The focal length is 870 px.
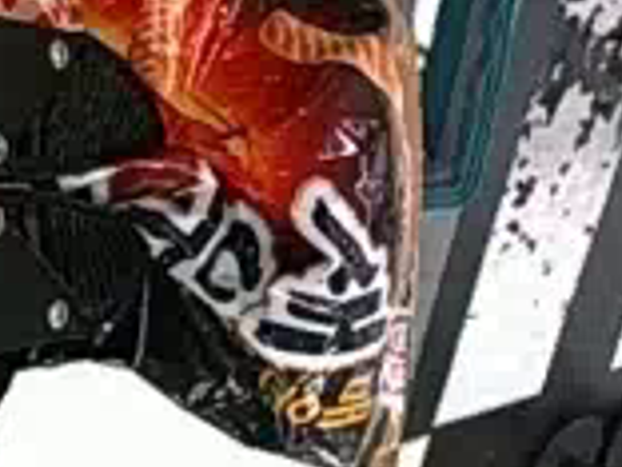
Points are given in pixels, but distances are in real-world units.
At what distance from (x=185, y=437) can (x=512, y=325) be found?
5.385ft

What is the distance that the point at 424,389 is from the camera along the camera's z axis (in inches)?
79.79

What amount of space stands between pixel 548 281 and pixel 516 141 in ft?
1.561

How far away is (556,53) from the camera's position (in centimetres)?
175.8

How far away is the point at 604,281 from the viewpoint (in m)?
2.286

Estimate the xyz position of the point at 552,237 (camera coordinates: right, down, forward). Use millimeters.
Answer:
(588, 11, 2050)

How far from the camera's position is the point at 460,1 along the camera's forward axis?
0.364 meters

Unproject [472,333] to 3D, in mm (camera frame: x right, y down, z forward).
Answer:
(388, 237, 2042)

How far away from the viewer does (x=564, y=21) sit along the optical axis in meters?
1.727

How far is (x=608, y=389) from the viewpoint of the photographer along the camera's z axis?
2.575 metres

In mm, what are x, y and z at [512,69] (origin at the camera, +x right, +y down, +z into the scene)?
(411, -332, 1708)

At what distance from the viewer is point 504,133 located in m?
1.777

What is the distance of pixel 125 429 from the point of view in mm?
560

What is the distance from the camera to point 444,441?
7.155 feet
